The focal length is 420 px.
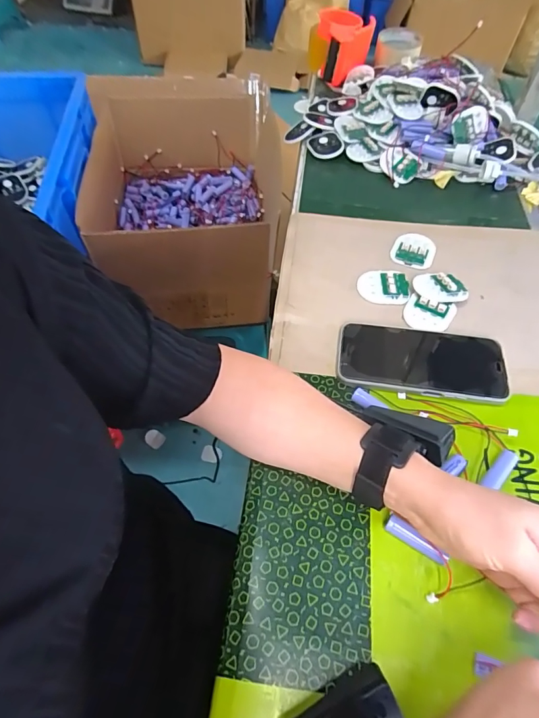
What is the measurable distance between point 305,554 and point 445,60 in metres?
0.82

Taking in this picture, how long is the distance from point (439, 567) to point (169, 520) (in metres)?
0.32

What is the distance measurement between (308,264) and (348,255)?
0.05m

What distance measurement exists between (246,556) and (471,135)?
645 mm

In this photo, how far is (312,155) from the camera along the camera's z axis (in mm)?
635

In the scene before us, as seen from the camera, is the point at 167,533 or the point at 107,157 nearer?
the point at 167,533

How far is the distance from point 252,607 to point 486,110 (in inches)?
27.91

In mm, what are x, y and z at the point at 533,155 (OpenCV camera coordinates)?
(388, -300, 613)

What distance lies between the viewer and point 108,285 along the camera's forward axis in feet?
0.97

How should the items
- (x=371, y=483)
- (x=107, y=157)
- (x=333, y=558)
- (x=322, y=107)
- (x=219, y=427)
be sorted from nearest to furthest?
(x=371, y=483)
(x=333, y=558)
(x=219, y=427)
(x=322, y=107)
(x=107, y=157)

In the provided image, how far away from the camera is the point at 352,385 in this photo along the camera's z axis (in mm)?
409

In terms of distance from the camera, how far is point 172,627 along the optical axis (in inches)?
16.55

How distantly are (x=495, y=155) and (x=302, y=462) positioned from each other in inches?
21.53

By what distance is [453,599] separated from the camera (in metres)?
0.31

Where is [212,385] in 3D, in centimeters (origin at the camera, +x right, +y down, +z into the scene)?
(-4.9, 2.2, 36.1)

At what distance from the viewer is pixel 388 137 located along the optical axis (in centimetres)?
63.1

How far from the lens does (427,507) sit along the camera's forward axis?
0.28m

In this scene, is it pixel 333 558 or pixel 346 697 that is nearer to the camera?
pixel 346 697

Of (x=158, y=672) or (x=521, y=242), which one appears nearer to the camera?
(x=158, y=672)

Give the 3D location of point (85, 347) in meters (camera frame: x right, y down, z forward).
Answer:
(-0.124, -0.008, 0.280)

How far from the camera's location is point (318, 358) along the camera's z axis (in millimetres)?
430

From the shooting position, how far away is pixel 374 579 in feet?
1.04

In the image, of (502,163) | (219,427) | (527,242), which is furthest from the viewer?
(502,163)
